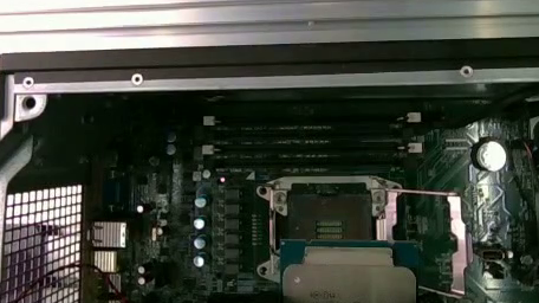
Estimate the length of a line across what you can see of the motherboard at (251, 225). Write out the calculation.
True size ≈ 30.8 cm
Endpoints: (87, 222), (536, 232)
Size in pixels = √((536 − 87)² + (232 − 222)²) = 449 px
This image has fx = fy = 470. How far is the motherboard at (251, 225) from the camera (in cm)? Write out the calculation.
Depth = focal length × true size / size in pixels = 470 × 30.8 / 449 = 32.2 cm
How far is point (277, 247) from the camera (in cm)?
32.7
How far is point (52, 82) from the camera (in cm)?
20.3
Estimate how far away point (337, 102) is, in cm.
34.0
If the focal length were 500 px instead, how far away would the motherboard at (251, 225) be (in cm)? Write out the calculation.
Depth = focal length × true size / size in pixels = 500 × 30.8 / 449 = 34.3 cm
